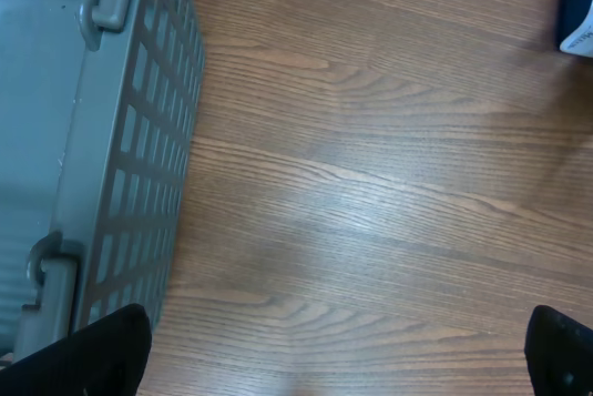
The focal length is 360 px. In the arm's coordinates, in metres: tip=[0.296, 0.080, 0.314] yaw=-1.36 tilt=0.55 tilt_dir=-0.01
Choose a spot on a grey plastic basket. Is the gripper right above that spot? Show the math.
Grey plastic basket: pixel (89, 74)
Going straight down, the gripper lands at: (296, 248)
Error right in the picture ≈ -0.107 m
Error up in the picture ≈ 0.098 m
Picture right, in the arm's axes = (cos(yaw), sin(yaw)) = (cos(-1.36), sin(-1.36)) = (0.209, -0.978)
Picture up, in the arm's axes = (-sin(yaw), cos(yaw)) = (0.978, 0.209)
Move = error right · picture right + error up · picture up = -0.107 · (0.209, -0.978) + 0.098 · (0.978, 0.209) = (0.073, 0.125) m
New position = tip + move = (0.296, 0.080) + (0.073, 0.125) = (0.369, 0.205) m
Length of the move = √(0.073² + 0.125²) = 0.145 m
Lined up (within 0.02 m)? 0.145 ≥ 0.02, so no
